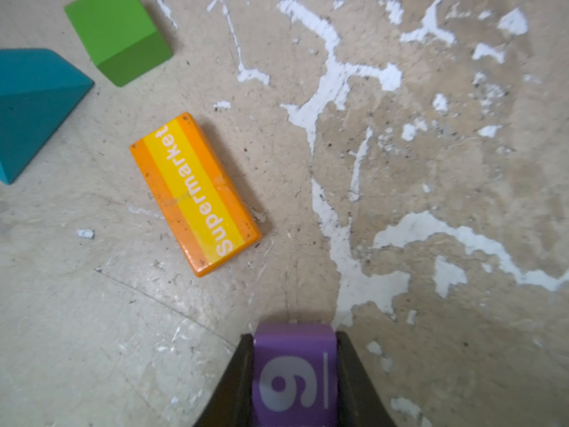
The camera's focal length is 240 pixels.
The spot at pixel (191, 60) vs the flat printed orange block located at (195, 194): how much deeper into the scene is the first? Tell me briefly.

Approximately 0.9 inches.

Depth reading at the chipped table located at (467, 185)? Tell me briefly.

Maybe 4.4 inches.

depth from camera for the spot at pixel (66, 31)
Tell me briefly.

Somewhere near 4.8 inches.

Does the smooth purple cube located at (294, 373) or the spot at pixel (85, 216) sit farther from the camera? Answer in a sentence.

The farther one is the spot at pixel (85, 216).

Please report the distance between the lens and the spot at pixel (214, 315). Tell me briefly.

About 4.2 inches from the camera.

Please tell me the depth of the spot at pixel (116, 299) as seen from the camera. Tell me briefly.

Somewhere near 4.2 inches.

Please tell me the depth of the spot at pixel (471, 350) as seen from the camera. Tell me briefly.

Approximately 4.1 inches.

